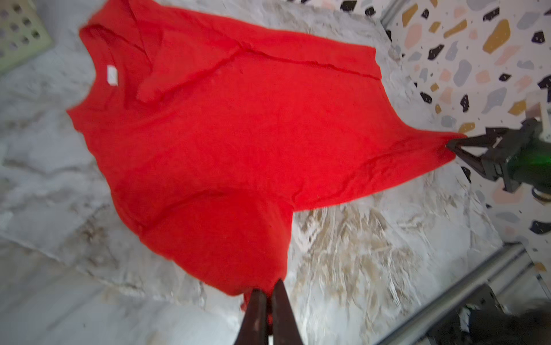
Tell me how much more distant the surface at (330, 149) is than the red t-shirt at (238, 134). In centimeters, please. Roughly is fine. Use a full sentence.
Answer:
Subtracting the depth of the red t-shirt at (238, 134) from that of the surface at (330, 149) gives 6 cm.
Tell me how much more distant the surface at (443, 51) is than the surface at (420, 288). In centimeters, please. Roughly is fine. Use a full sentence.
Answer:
Subtracting the depth of the surface at (420, 288) from that of the surface at (443, 51) gives 20 cm.
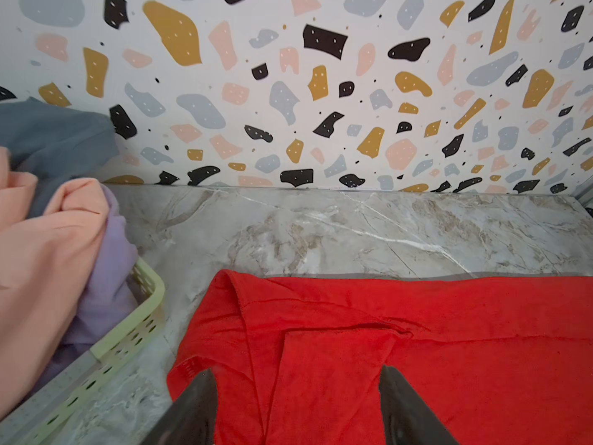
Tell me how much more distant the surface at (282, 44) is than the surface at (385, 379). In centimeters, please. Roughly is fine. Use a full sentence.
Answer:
Subtracting the depth of the surface at (385, 379) from that of the surface at (282, 44) gives 23 cm.
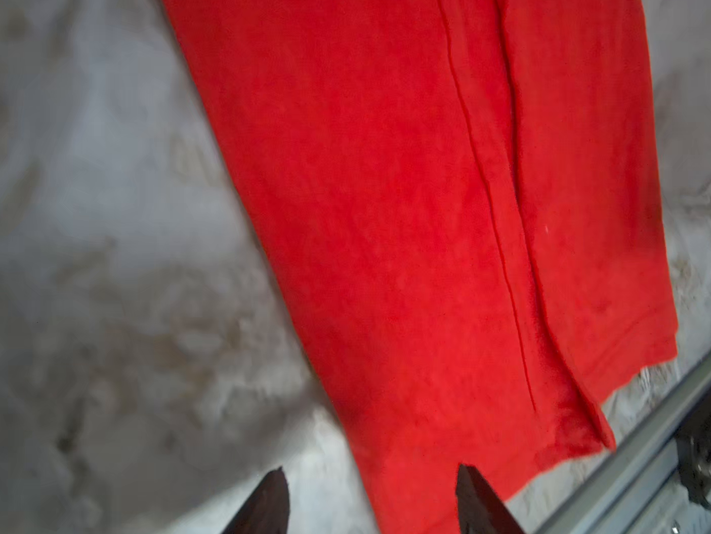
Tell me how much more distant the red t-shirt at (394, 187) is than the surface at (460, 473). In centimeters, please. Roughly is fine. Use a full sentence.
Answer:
Subtracting the depth of the surface at (460, 473) from that of the red t-shirt at (394, 187) gives 5 cm.
